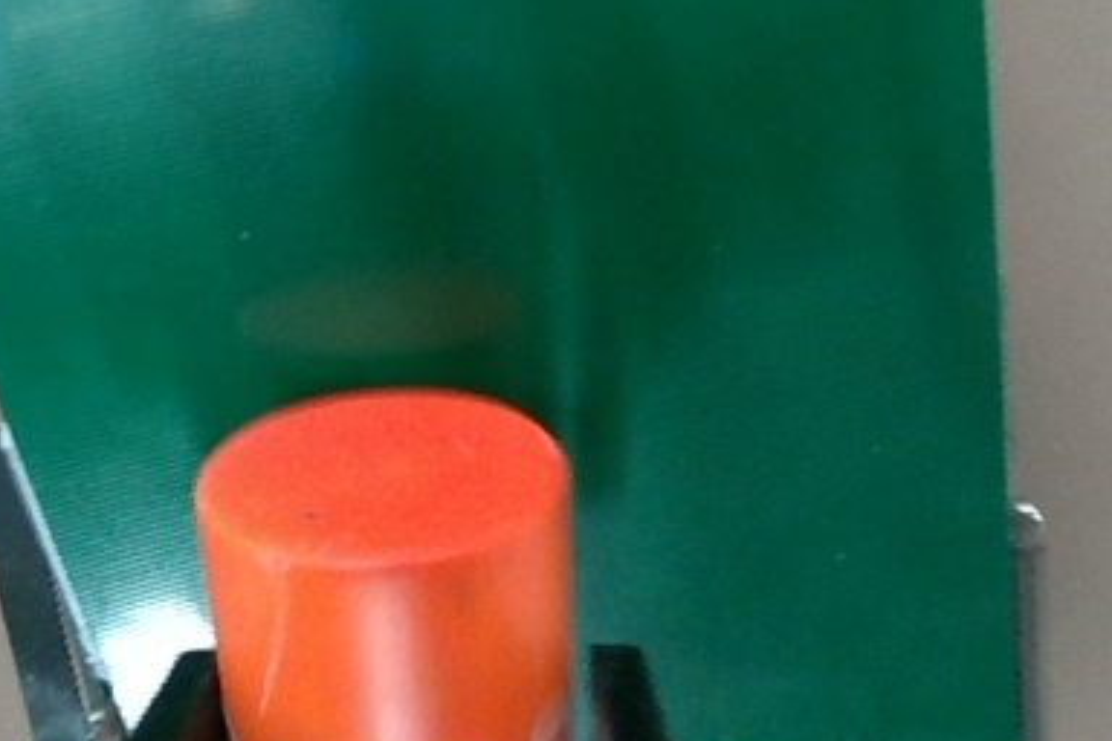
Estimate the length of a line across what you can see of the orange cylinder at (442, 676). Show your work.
True size ≈ 4.2 cm
Endpoints: (221, 680), (571, 675)
Size in the image = √((571 − 221)² + (680 − 675)²) = 350 px
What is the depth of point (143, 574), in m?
0.174
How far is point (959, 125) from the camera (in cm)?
15.7
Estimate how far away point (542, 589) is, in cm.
13.0
